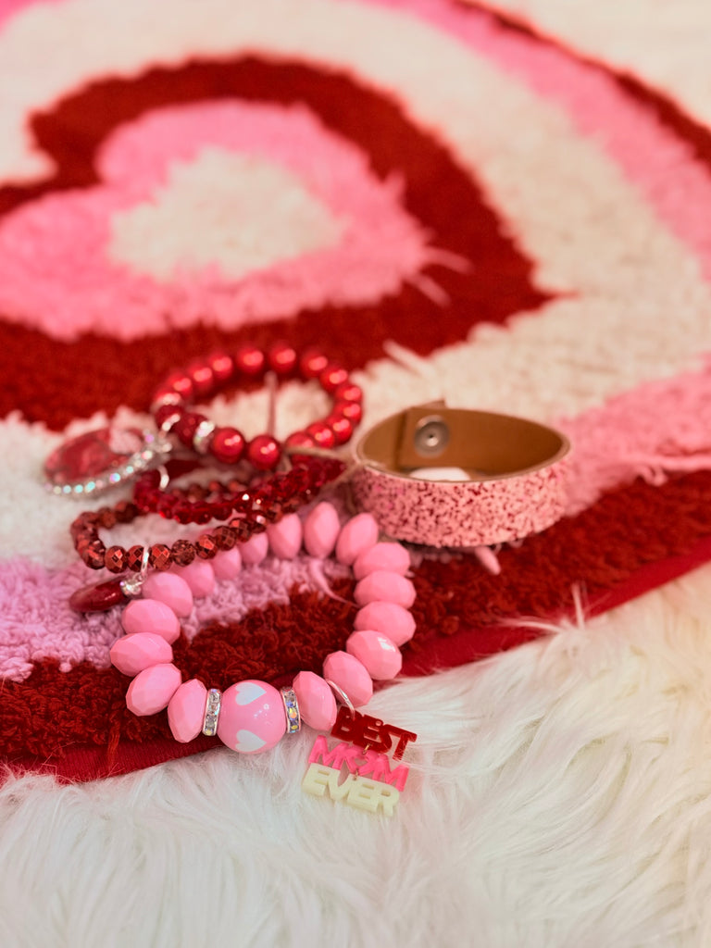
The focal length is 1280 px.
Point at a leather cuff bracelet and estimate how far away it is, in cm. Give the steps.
Location: (460, 504)
Endpoints: (354, 473), (564, 479)
Span in pixels = √((564 − 354)² + (479 − 473)²) = 210 px
Actual span ≈ 6.3 cm
Depth = focal length × actual span ÷ span in pixels = 1280 × 6.3 ÷ 210 = 38.4 cm
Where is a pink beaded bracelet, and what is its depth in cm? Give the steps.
Location: (255, 698)
Endpoints: (127, 695), (408, 581)
Span in pixels = √((408 − 127)² + (695 − 581)²) = 303 px
Actual span ≈ 8.1 cm
Depth = focal length × actual span ÷ span in pixels = 1280 × 8.1 ÷ 303 = 34.2 cm
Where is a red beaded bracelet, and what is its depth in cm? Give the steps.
Location: (212, 542)
Endpoints: (80, 555), (342, 472)
Span in pixels = √((342 − 80)² + (555 − 472)²) = 275 px
Actual span ≈ 7.9 cm
Depth = focal length × actual span ÷ span in pixels = 1280 × 7.9 ÷ 275 = 36.8 cm
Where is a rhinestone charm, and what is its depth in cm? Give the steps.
Location: (103, 460)
Endpoints: (45, 476), (168, 441)
Span in pixels = √((168 − 45)² + (476 − 441)²) = 128 px
Actual span ≈ 4.1 cm
Depth = focal length × actual span ÷ span in pixels = 1280 × 4.1 ÷ 128 = 41.0 cm
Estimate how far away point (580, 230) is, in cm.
53.0
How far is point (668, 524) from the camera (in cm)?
39.0
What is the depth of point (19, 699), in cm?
33.4
